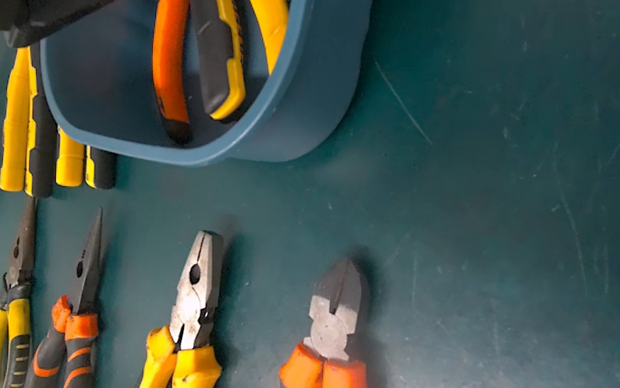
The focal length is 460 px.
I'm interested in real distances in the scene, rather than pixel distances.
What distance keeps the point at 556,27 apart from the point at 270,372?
183mm

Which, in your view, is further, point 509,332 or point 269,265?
point 269,265

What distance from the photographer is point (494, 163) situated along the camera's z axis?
18.2 centimetres

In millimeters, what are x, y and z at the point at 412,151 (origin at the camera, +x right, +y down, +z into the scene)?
(43, -15, 200)

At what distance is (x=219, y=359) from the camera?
0.245 meters

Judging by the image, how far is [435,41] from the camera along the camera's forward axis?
0.201m

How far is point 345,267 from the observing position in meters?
0.196

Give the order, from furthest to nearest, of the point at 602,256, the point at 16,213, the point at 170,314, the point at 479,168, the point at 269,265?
the point at 16,213, the point at 170,314, the point at 269,265, the point at 479,168, the point at 602,256

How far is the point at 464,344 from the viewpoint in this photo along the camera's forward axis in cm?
17.7

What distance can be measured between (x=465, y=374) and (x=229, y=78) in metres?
0.166

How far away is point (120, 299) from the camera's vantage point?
29.6cm

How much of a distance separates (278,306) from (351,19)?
12.5 cm

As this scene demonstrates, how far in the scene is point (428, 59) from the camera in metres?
0.202

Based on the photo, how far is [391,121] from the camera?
0.207 meters

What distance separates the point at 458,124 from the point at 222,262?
0.448 ft

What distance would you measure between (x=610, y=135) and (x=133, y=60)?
9.28 inches

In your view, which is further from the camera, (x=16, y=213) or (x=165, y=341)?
(x=16, y=213)

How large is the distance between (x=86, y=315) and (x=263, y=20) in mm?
211

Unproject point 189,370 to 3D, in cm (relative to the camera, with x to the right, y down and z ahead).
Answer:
(-6.3, 8.7, 23.1)

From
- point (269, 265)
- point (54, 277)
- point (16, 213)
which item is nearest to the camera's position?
point (269, 265)

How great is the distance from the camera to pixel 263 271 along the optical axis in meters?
0.235

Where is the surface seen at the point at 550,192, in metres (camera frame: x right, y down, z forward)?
(0.086, 0.001, 0.170)

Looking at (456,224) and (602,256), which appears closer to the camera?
(602,256)
